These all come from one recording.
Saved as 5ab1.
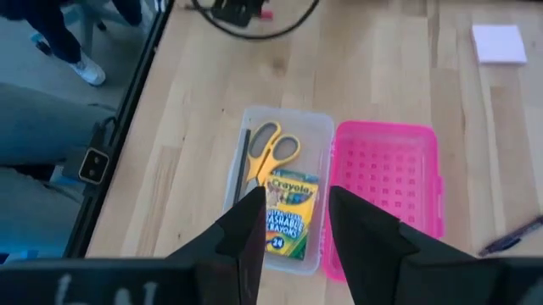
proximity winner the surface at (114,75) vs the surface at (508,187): The surface at (508,187)
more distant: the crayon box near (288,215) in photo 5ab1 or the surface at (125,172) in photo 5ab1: The surface at (125,172) in photo 5ab1
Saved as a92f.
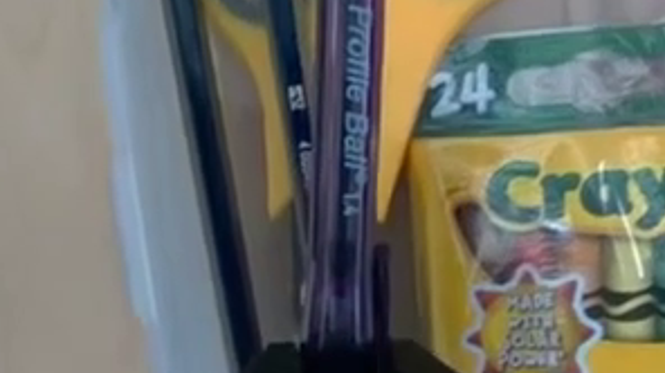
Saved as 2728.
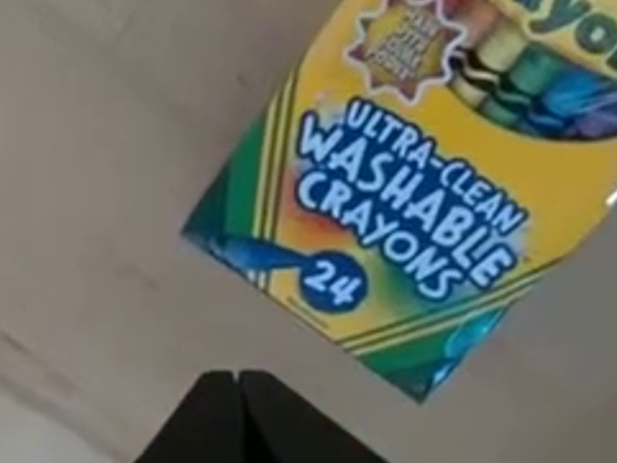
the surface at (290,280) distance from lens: 0.193 m
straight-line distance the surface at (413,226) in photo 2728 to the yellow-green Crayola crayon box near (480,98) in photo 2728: 0.030 m
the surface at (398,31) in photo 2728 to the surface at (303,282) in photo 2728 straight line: 0.059 m
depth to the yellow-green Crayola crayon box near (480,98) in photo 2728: 0.174 m
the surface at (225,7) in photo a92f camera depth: 0.142 m
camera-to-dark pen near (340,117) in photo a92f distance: 0.092 m
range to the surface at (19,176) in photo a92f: 0.156 m
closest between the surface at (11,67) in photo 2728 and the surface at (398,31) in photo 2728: The surface at (398,31) in photo 2728
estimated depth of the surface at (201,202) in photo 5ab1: 0.398 m
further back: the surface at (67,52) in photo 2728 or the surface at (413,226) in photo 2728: The surface at (67,52) in photo 2728
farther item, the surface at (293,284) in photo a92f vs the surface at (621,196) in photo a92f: The surface at (293,284) in photo a92f
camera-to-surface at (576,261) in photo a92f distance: 0.119 m
